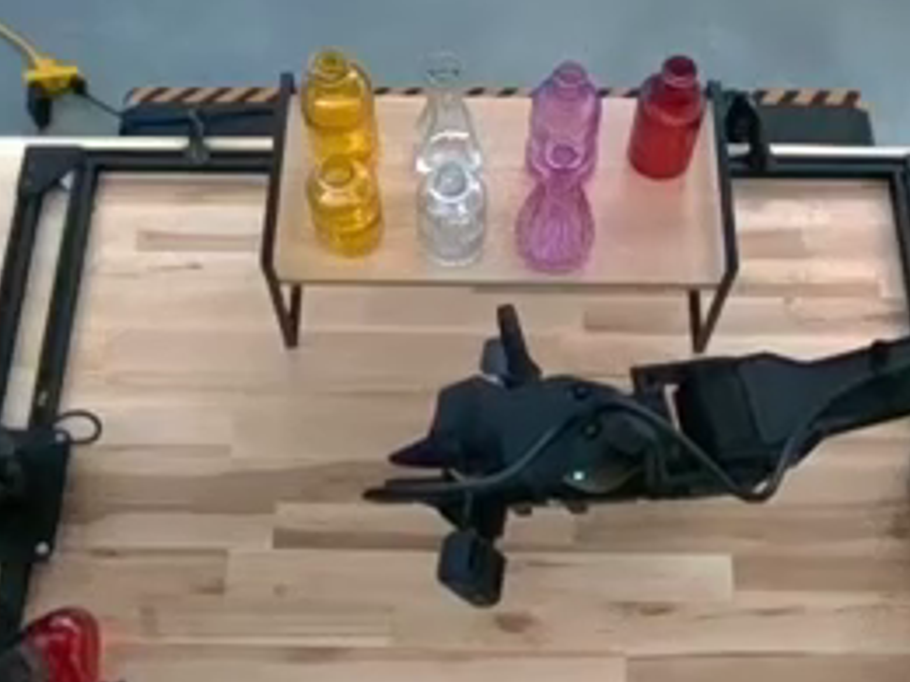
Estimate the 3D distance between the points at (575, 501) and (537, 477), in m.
0.032
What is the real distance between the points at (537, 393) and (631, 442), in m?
0.062
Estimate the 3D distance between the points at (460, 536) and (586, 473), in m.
0.113
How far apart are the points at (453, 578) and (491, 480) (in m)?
0.069
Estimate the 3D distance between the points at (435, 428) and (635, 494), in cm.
12.9
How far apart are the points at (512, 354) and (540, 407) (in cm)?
14.1
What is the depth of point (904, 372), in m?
0.647
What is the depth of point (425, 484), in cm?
75.7
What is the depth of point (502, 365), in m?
0.761
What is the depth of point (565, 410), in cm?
62.0
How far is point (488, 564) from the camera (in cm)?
70.4
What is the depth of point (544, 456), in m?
0.619
